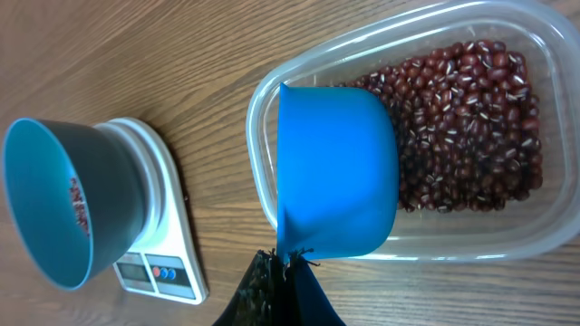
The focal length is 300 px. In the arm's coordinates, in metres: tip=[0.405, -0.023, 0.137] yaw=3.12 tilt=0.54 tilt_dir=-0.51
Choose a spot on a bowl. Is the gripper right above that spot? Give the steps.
Bowl: pixel (550, 225)
Where the gripper would land: (378, 177)
Error right in the image ≈ 0.086 m
Error up in the image ≈ 0.002 m
Image right, in the arm's axes = (cos(yaw), sin(yaw)) = (cos(3.12), sin(3.12)) = (-1.000, 0.022)
Image up, in the arm's axes = (-sin(yaw), cos(yaw)) = (-0.022, -1.000)
Move = error right × image right + error up × image up = 0.086 × (-1.000, 0.022) + 0.002 × (-0.022, -1.000) = (-0.086, 0.000) m
Goal = tip + move = (0.405, -0.023) + (-0.086, 0.000) = (0.319, -0.023) m
Length of the move = √((-0.086)² + 0.000²) = 0.086 m
Lined up (within 0.02 m)? 0.086 ≥ 0.02, so no
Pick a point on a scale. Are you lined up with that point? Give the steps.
Scale: pixel (158, 271)
Where the gripper would land: (378, 177)
Error right in the image ≈ -0.242 m
Error up in the image ≈ -0.140 m
Image right, in the arm's axes = (cos(yaw), sin(yaw)) = (cos(3.12), sin(3.12)) = (-1.000, 0.022)
Image up, in the arm's axes = (-sin(yaw), cos(yaw)) = (-0.022, -1.000)
Move = error right × image right + error up × image up = -0.242 × (-1.000, 0.022) + (-0.140) × (-0.022, -1.000) = (0.245, 0.135) m
Goal = tip + move = (0.405, -0.023) + (0.245, 0.135) = (0.650, 0.112) m
Length of the move = √(0.245² + 0.135²) = 0.280 m
Lined up (within 0.02 m)? 0.280 ≥ 0.02, so no
